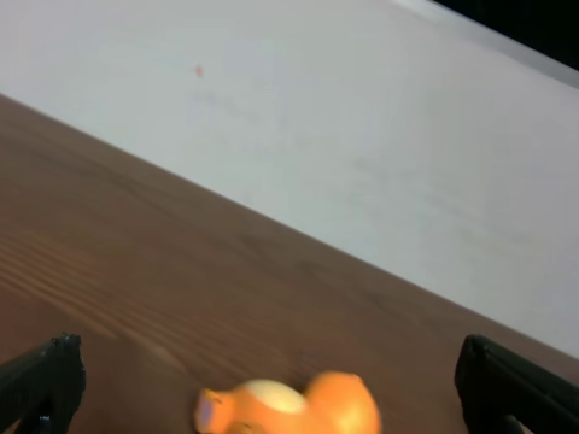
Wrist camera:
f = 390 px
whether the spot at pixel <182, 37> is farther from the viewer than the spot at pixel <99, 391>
yes
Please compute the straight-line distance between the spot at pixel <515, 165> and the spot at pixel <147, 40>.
Around 0.569 metres.
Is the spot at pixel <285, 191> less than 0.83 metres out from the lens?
yes
